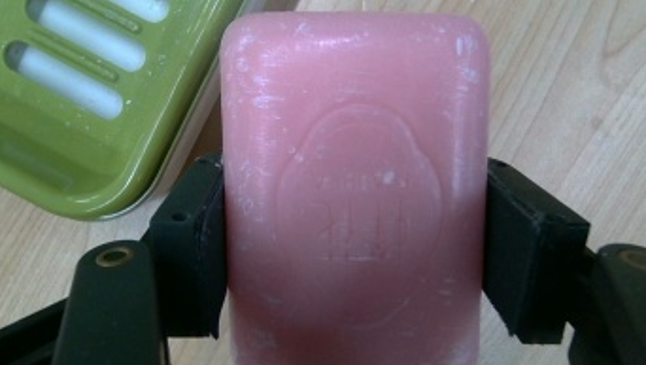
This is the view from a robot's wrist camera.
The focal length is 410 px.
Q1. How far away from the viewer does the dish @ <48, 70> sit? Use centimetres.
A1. 12.8 cm

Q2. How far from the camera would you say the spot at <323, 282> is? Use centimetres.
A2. 7.0 cm

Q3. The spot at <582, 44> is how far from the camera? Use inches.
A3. 5.5 in

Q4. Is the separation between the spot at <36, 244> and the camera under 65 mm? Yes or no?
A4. no

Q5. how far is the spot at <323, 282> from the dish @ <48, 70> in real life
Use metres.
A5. 0.119 m

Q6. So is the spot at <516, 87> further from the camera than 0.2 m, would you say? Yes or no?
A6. no

